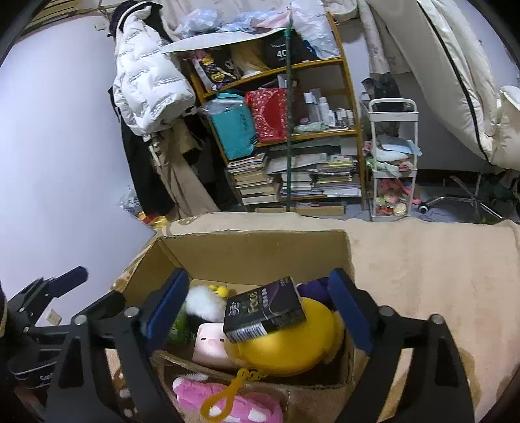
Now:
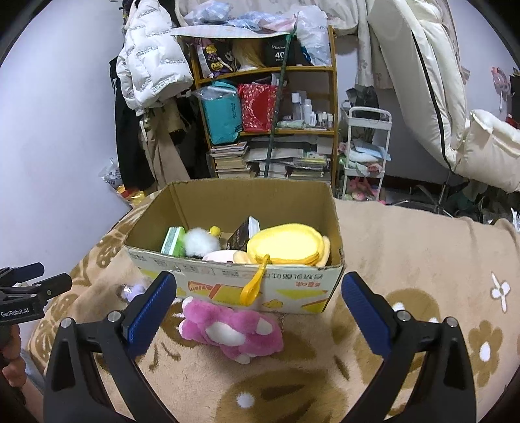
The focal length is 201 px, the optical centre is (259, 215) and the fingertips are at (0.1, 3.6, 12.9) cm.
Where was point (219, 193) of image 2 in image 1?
[214, 248]
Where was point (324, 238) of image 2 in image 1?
[335, 316]
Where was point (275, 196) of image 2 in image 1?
[279, 250]
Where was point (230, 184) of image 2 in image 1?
[223, 239]
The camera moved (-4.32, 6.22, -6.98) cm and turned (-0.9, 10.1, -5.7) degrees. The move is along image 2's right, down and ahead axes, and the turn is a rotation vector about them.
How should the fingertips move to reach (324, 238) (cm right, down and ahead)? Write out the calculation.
Match in image 1: (335, 316)
Lens distortion: too large to triangulate
Depth ≈ 22.6 cm
Right of the camera ≈ 7.6 cm
Down from the camera ≈ 2.7 cm
From the fingertips = (right, down, depth) - fingertips = (7.6, 2.7, 22.6) - (0.1, 3.6, 12.9) = (7.5, -0.9, 9.7) cm
Would the fingertips close on that exact spot? no
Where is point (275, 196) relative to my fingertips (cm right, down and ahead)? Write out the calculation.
Match in image 1: (279, 250)
Lens distortion: small
With the camera's turn undone = (279, 250) rotated by (0.9, -10.1, 5.7) degrees = (240, 247)
Parallax in y = 247 - 196 = 51 px
Pixels from centre = 247 - 215 = 32 px
Depth = (focal length * move down - pixels from centre * move ahead) / parallax = (201 * 6.22 - 32 * (-6.98)) / 51 = (1250.22 - (-223.36)) / 51 = 1473.58 / 51 = 28.9 cm
Right of the camera = (x - centre x) * depth / focal length = (275 - 259) * 28.9 / 201 = 2.3 cm
Down from the camera = (y - centre y) * depth / focal length = (196 - 215) * 28.9 / 201 = -2.7 cm
From the fingertips = (right, down, depth) - fingertips = (2.3, -2.7, 28.9) - (0.1, 3.6, 12.9) = (2.2, -6.3, 16.0) cm
Would the fingertips close on that exact spot? no
